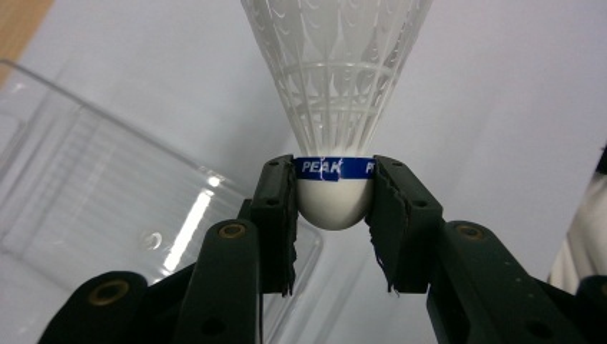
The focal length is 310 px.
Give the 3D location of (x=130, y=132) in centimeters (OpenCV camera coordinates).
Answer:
(-15.3, -3.5, 27.4)

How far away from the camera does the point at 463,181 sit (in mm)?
249

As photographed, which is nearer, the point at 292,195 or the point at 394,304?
the point at 292,195

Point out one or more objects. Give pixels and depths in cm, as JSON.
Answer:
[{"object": "tray", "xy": [85, 187], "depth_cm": 27.1}, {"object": "shuttlecock", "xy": [335, 205], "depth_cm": 9.4}]

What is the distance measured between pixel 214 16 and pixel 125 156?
0.489 feet

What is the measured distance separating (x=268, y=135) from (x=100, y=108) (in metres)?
0.156

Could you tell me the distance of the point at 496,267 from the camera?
0.060m

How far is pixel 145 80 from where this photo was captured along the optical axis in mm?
279

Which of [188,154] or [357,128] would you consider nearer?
[357,128]

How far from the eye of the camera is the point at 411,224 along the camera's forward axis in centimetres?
7.5

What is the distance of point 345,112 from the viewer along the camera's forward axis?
0.286ft

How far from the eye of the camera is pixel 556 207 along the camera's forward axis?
0.243m

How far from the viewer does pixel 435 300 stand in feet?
0.237

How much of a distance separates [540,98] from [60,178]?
41.6 centimetres

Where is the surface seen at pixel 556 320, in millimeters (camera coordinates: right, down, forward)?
(40, 23, 49)

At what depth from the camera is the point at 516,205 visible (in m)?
0.245

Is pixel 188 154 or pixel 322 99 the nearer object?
pixel 322 99

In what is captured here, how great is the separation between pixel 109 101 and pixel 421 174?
280mm
